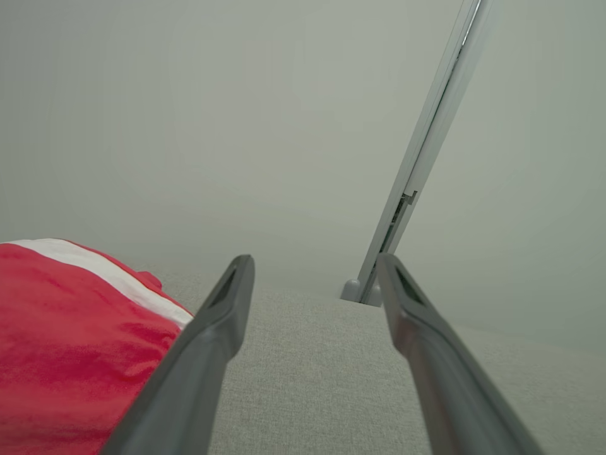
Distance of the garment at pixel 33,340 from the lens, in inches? Its depth is about 7.1 in.
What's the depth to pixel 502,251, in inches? The depth is 29.7 in.
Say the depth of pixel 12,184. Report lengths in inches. The camera is 27.4 in from pixel 12,184.
